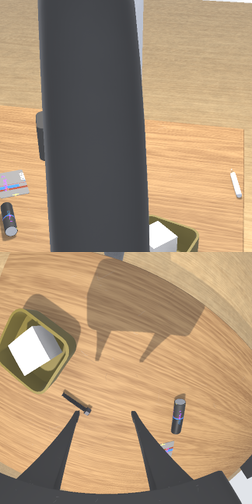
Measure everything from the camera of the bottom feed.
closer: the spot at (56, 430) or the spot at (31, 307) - The spot at (31, 307)
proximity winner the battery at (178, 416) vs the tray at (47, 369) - The tray
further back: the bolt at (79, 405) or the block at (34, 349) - The bolt
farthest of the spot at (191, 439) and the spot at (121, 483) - The spot at (121, 483)
